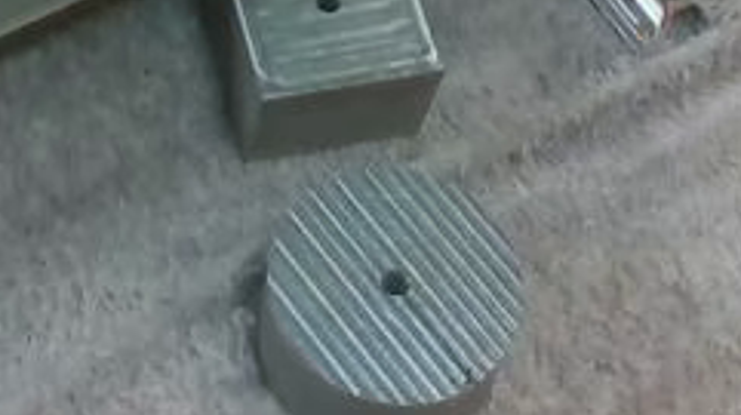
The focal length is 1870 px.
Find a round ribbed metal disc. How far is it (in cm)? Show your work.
Position in the image: (392, 305)
Edge pixels: (267, 256), (498, 364)
Size in the image = √((498 − 267)² + (364 − 256)²) = 255 px
Real size ≈ 4.7 cm
Distance from the camera = focal length × real size ÷ size in the image = 1870 × 4.7 ÷ 255 = 34.5 cm
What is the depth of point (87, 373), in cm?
37.5
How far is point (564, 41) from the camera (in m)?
0.418
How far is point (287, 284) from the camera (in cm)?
35.8
